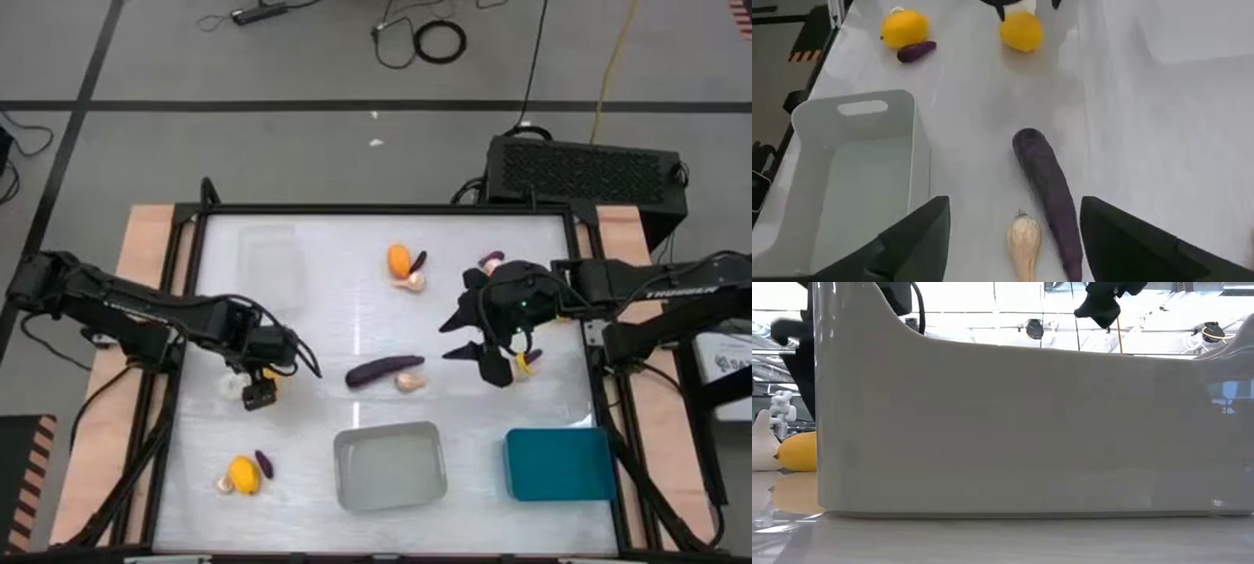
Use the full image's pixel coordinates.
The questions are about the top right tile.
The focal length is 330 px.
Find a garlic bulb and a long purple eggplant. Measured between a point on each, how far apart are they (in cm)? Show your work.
Garlic bulb: pixel (1024, 247), depth: about 30.3 cm
Long purple eggplant: pixel (1051, 207), depth: about 32.2 cm
Offset across the image: about 4.4 cm
Depth offset = 32.2 - 30.3 = 1.9 cm
Straight-line distance = sqrt(offset across the image^2 + depth offset^2) = sqrt(4.4^2 + 1.9^2) = 4.8 cm
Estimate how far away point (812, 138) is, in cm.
37.6
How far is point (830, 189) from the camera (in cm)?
39.2
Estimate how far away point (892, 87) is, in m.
0.470
